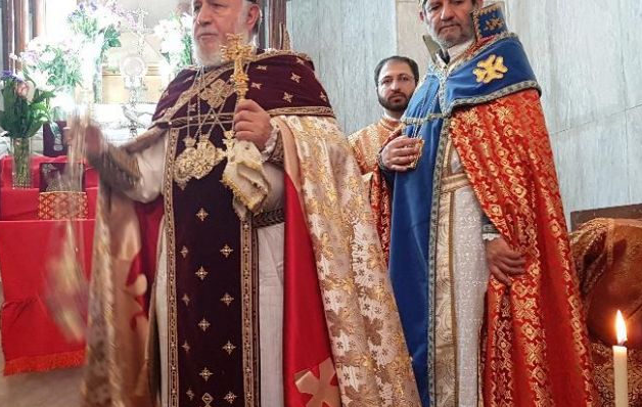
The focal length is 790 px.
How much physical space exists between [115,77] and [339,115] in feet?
6.23

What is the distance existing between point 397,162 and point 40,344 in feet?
6.54

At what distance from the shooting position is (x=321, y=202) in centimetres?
267

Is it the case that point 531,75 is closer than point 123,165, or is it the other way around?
point 123,165

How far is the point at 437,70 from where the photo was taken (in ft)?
12.1

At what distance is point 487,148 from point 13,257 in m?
2.35

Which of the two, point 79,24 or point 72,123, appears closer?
point 72,123

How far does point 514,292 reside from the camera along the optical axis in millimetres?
3258

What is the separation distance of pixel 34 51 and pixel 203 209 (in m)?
2.58

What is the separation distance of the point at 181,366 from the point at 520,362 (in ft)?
4.47

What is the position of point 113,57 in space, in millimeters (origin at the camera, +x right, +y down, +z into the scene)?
(-1426, -1005, 5359)

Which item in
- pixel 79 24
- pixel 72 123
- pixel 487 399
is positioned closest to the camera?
pixel 72 123

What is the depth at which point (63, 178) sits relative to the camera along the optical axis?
3895 mm

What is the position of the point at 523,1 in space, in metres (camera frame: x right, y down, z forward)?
(1.35, -1.35, 5.47)

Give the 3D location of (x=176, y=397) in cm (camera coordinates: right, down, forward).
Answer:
(-51, 68, 273)

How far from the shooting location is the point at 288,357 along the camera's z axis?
2.58m

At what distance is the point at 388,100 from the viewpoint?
4406 millimetres

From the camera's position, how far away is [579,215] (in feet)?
15.5

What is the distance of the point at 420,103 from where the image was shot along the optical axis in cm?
370

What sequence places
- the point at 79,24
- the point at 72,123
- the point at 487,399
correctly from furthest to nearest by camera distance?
the point at 79,24, the point at 487,399, the point at 72,123

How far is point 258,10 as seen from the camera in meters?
2.87

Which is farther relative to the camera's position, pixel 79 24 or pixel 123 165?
pixel 79 24

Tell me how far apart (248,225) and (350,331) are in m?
0.50
